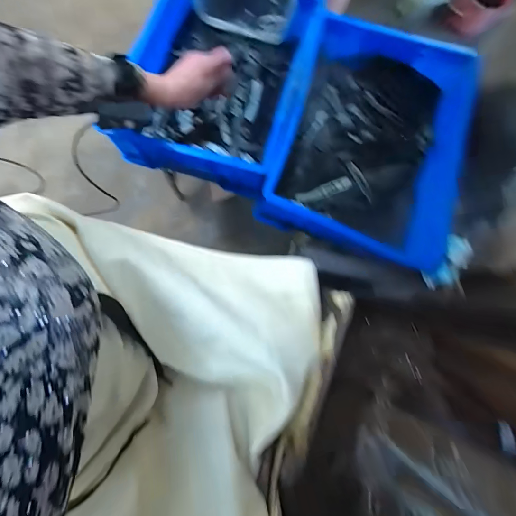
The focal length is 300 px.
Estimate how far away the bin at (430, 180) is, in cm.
56.6
